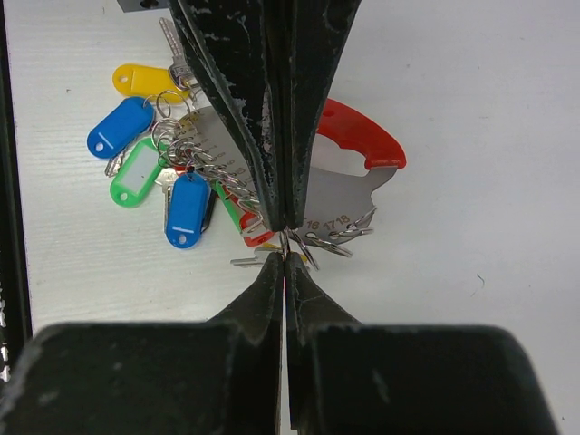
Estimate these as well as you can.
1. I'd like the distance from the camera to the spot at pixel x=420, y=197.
255 mm
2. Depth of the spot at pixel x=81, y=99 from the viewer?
225 mm
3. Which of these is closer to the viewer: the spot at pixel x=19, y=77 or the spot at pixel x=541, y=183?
the spot at pixel x=19, y=77
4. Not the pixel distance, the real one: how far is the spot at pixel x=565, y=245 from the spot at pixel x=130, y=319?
321 mm
